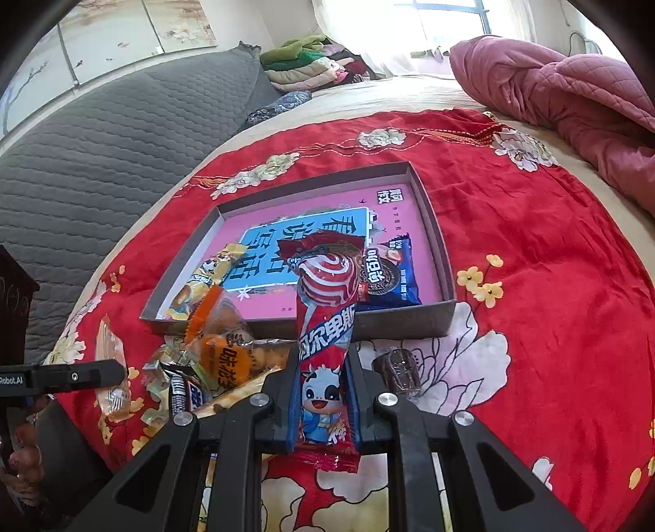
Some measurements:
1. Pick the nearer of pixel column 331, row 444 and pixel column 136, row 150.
pixel column 331, row 444
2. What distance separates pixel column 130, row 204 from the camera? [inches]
roughly 23.7 inches
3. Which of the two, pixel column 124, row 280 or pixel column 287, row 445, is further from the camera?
pixel column 124, row 280
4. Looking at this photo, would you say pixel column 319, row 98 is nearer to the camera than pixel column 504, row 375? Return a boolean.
false
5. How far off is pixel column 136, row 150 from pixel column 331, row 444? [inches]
roughly 38.9 inches
